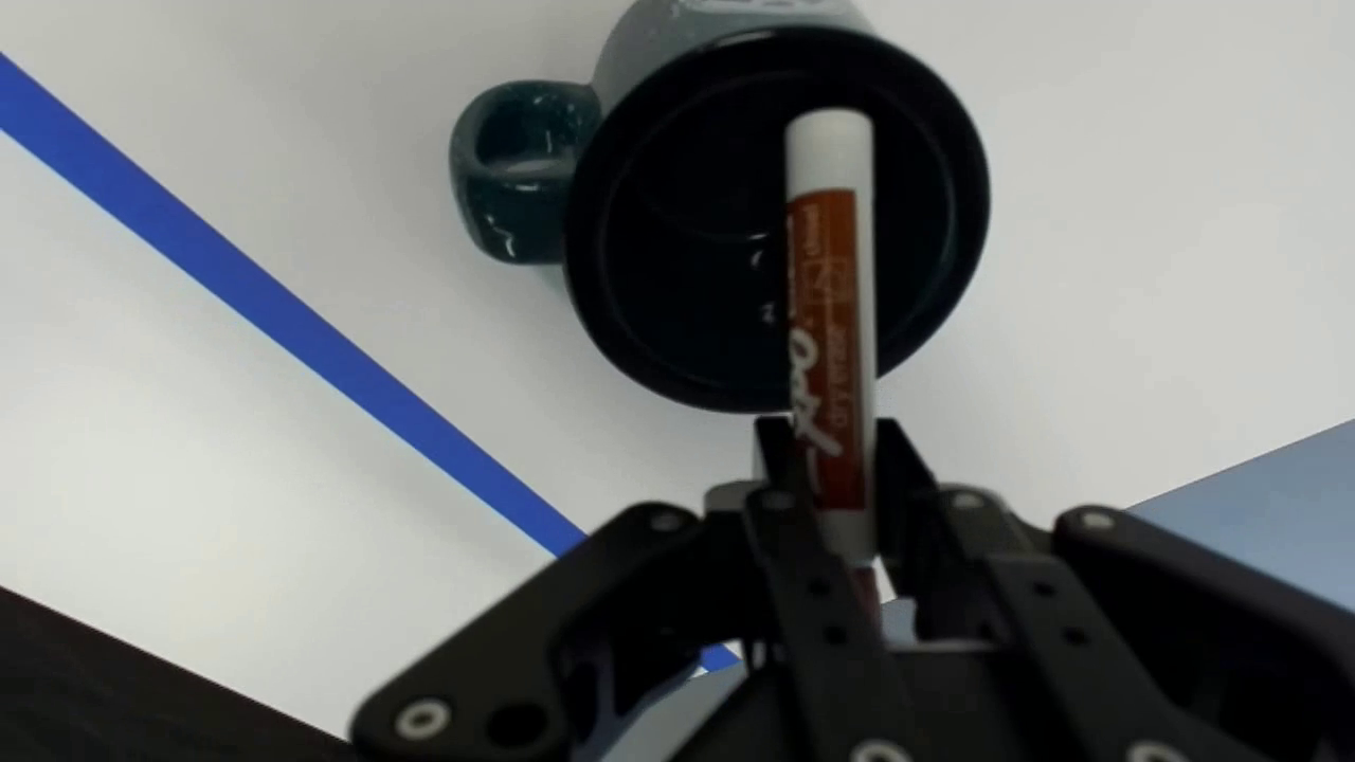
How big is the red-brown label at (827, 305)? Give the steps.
True size ≈ 6.2 cm
Endpoints: (824, 191), (833, 509)
Size in the image = √((833 − 824)² + (509 − 191)²) = 318 px
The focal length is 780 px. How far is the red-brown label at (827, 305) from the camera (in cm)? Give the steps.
Distance from the camera = focal length × true size / size in the image = 780 × 6.2 / 318 = 15.2 cm
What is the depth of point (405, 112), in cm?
25.1
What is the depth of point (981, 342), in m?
0.324
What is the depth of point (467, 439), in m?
0.347
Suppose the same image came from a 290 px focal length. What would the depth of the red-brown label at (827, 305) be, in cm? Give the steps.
Distance from the camera = focal length × true size / size in the image = 290 × 6.2 / 318 = 5.7 cm
